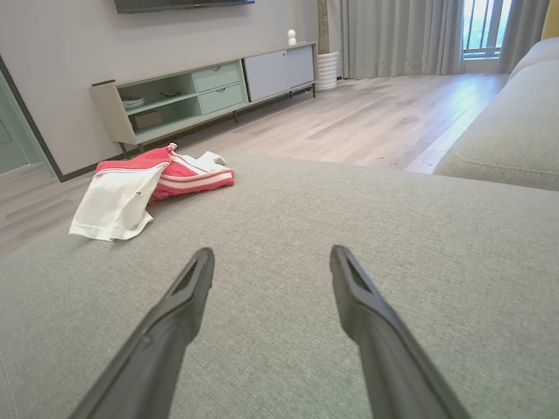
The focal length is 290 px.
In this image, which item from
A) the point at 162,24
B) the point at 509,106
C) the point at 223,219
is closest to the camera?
the point at 223,219

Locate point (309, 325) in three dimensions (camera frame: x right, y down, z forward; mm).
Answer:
(20, 78, 188)

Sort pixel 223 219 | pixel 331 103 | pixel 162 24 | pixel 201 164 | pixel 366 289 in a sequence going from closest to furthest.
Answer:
1. pixel 366 289
2. pixel 223 219
3. pixel 201 164
4. pixel 162 24
5. pixel 331 103

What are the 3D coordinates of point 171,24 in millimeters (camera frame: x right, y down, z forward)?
(-800, -1367, 2170)

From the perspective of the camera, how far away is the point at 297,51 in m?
2.690

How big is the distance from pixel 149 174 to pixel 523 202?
1.371ft

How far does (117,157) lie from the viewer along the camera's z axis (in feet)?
6.837

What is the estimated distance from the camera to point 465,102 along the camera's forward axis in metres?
2.080

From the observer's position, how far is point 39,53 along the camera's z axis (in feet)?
5.370

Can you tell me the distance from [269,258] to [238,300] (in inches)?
1.98

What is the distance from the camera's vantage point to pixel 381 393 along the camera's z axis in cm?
6.0

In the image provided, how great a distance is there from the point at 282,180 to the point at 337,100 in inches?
101.66

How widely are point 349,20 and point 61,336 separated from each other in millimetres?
4169

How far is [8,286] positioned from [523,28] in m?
3.800

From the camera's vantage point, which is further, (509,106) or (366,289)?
(509,106)

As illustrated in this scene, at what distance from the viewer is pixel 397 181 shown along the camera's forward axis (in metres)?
0.363

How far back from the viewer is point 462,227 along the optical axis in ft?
0.826

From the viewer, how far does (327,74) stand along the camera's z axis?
319.5cm

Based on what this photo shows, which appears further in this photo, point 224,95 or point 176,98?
point 224,95

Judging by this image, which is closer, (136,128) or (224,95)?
(136,128)

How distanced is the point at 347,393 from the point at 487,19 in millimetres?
3873

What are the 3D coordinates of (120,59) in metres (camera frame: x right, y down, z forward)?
(-1.088, -1.024, 1.970)

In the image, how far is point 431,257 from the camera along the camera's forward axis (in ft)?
0.733
